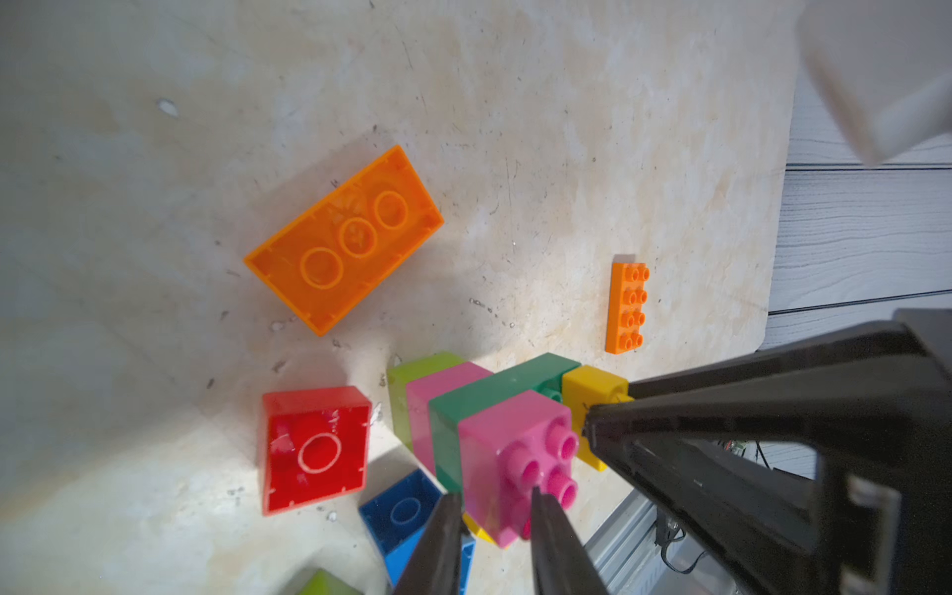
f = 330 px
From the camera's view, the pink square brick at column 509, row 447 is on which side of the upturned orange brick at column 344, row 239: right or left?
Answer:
Right
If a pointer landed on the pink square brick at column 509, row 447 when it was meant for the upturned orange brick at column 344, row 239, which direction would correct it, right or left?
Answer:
Left
